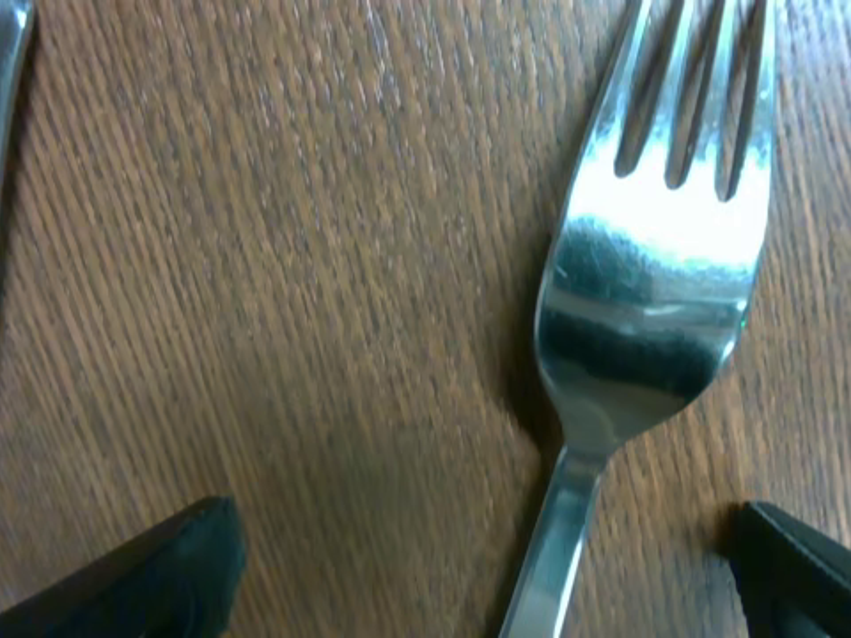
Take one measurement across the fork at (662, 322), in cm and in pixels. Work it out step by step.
True size ≈ 2.7 cm
Opposite edges: (540, 298), (736, 337)
Size in pixels = √((736 - 540)² + (337 - 298)²) = 200 px
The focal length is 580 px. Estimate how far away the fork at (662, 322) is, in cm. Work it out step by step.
Depth = focal length · true size / size in pixels = 580 · 2.7 / 200 = 7.8 cm
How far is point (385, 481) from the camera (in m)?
0.101
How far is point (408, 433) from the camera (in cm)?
9.9
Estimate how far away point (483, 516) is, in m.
0.100
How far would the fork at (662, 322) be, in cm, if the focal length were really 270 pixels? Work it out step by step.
Depth = focal length · true size / size in pixels = 270 · 2.7 / 200 = 3.6 cm
